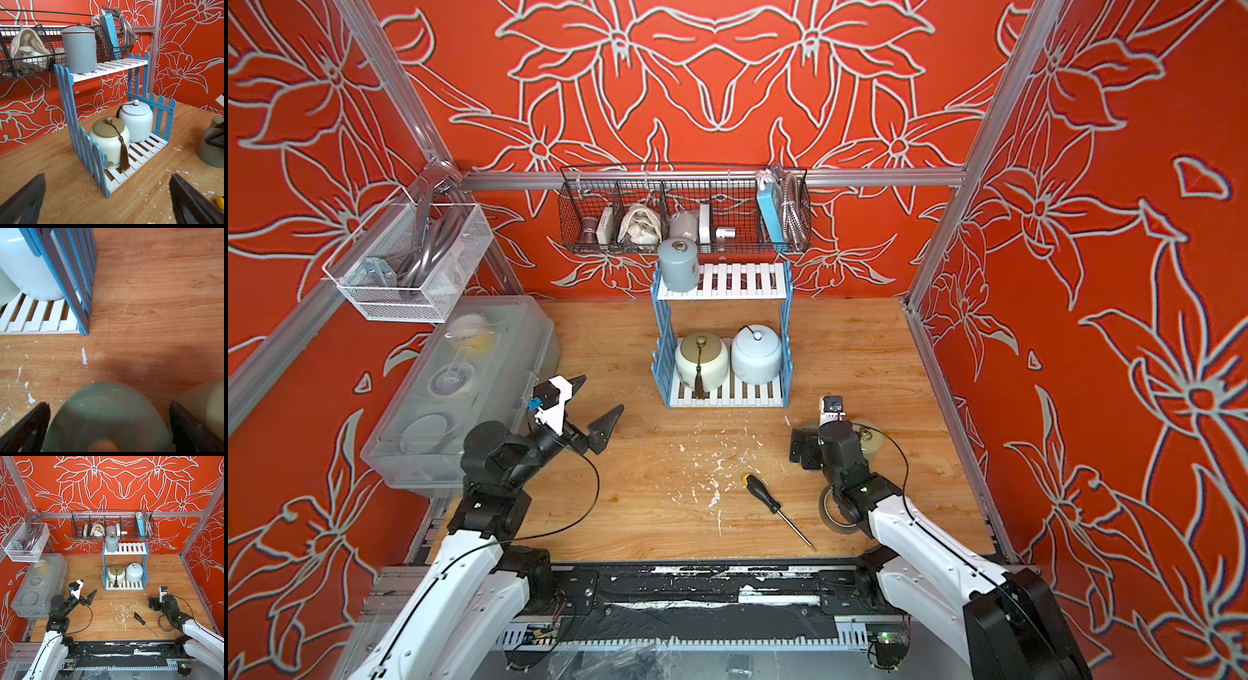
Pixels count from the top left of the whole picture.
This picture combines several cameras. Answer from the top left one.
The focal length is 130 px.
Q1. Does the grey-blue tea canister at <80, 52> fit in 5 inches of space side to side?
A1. Yes.

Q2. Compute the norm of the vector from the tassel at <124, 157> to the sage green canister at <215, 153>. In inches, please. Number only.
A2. 11

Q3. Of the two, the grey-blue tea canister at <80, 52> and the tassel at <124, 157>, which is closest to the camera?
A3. grey-blue tea canister

